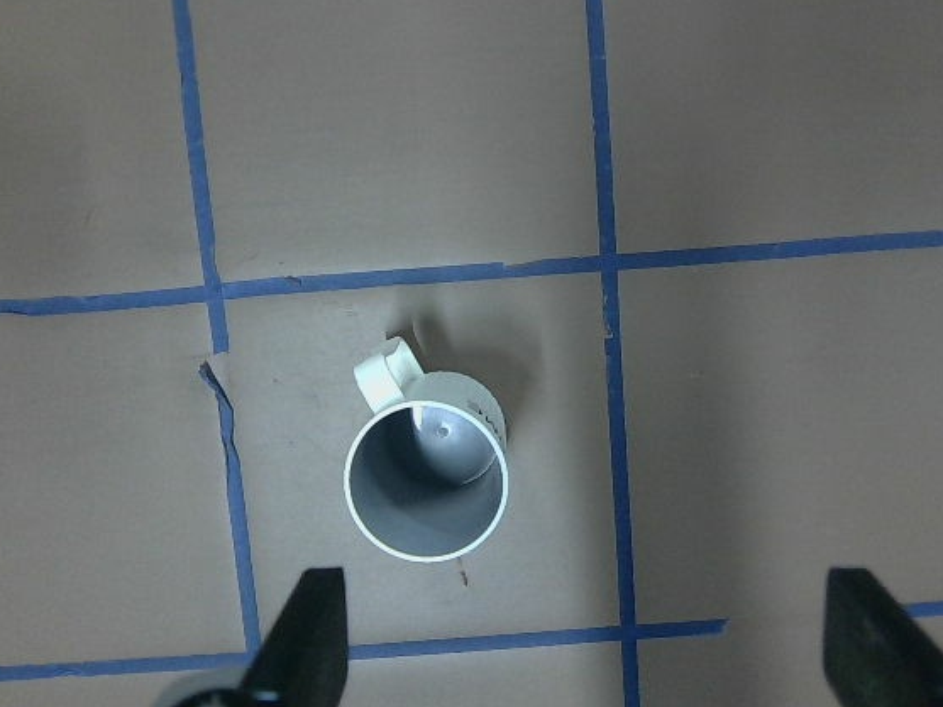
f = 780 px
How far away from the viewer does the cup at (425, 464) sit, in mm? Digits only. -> 484
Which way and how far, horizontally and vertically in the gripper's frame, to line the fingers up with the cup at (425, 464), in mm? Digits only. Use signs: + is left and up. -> (+71, -75)
